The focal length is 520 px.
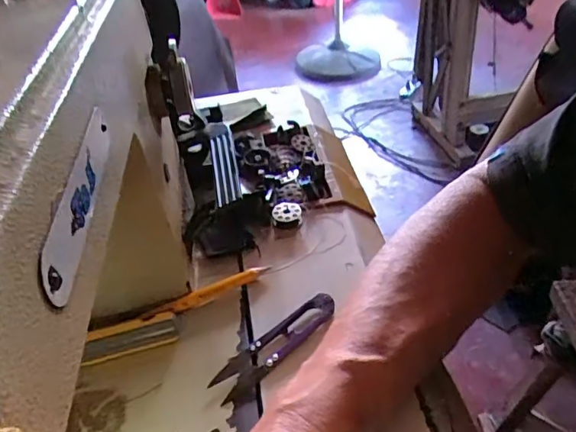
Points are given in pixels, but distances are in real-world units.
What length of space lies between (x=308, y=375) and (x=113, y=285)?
0.504 feet

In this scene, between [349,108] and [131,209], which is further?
[349,108]

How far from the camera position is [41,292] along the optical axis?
14.2 cm

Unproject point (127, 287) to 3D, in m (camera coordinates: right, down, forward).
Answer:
(-0.110, 0.049, 0.358)

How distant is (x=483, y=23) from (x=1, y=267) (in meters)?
2.058

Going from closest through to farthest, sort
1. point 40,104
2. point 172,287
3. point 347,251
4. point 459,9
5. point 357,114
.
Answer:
point 40,104 → point 172,287 → point 347,251 → point 459,9 → point 357,114

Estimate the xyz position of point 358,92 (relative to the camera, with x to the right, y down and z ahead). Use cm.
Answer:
(34.4, -60.1, 254.4)

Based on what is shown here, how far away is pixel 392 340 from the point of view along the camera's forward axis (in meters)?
0.285

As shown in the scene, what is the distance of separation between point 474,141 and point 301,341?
5.864 feet

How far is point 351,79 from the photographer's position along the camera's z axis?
267.6cm

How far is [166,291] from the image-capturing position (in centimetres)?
37.6

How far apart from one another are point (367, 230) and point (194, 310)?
6.43 inches

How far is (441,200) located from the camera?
1.172 ft

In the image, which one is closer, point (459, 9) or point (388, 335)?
point (388, 335)

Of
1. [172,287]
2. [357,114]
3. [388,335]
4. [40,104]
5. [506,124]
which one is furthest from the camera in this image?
[357,114]

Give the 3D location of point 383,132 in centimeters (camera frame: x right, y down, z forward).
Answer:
(40.6, -35.7, 222.7)

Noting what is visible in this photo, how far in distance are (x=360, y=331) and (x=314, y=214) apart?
0.585ft

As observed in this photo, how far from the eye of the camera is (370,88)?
8.497ft

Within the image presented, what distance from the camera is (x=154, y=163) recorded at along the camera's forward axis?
359mm

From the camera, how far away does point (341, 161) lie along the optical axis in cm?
52.5

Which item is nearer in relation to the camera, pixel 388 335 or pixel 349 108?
pixel 388 335

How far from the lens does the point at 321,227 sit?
44.3 cm

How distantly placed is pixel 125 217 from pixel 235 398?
0.438 ft
